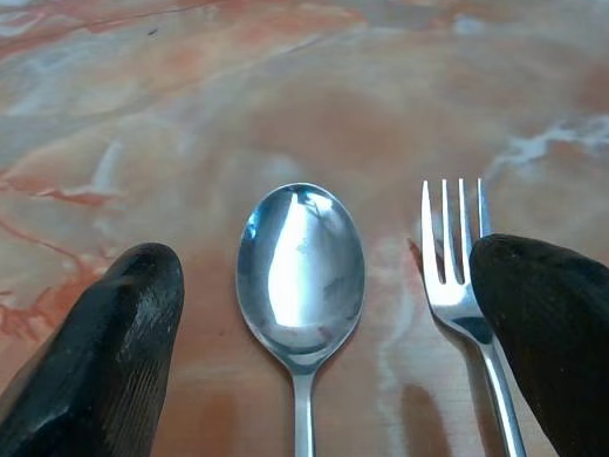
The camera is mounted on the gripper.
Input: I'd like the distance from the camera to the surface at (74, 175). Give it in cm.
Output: 19.0 cm
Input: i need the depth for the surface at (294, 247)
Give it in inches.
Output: 5.6 in
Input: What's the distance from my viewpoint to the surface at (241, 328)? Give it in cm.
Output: 14.5 cm
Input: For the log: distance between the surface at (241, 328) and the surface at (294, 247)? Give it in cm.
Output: 3.0 cm
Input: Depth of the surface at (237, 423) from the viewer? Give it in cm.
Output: 12.7 cm
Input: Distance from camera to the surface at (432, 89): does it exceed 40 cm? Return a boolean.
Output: false
